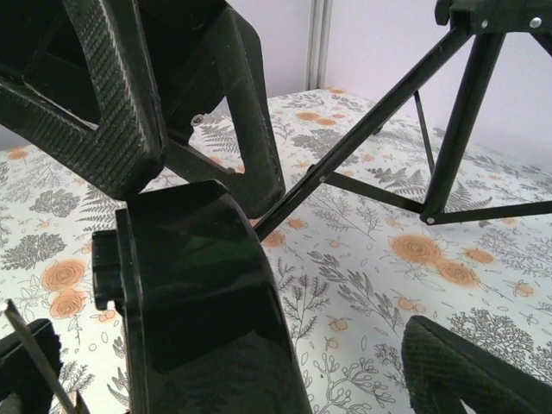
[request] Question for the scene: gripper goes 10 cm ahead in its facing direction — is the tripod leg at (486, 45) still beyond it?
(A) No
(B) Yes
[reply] (B) Yes
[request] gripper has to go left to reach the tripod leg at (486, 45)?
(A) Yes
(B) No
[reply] (B) No
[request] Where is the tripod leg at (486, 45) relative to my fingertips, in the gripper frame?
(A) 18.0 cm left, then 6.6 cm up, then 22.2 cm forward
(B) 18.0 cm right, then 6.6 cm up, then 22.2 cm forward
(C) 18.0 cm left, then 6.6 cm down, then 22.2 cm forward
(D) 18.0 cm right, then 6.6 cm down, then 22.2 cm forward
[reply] (B) 18.0 cm right, then 6.6 cm up, then 22.2 cm forward
